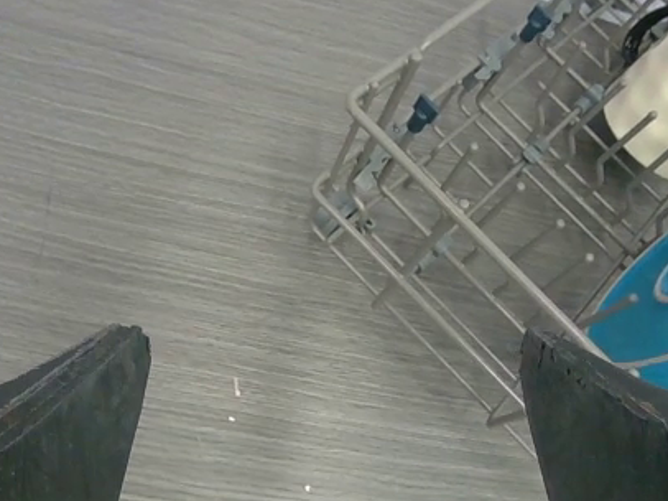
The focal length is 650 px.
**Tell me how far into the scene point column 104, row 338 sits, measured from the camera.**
The distance from the camera to point column 104, row 338 is 13 centimeters.

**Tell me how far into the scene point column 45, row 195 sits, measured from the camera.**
The distance from the camera to point column 45, row 195 is 38 centimeters.

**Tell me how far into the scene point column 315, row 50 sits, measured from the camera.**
The distance from the camera to point column 315, row 50 is 46 centimeters.

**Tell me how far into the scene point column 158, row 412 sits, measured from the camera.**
The distance from the camera to point column 158, row 412 is 35 centimeters.

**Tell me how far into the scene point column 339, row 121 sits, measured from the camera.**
The distance from the camera to point column 339, row 121 is 45 centimeters.

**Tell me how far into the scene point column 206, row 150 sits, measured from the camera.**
The distance from the camera to point column 206, row 150 is 41 centimeters.

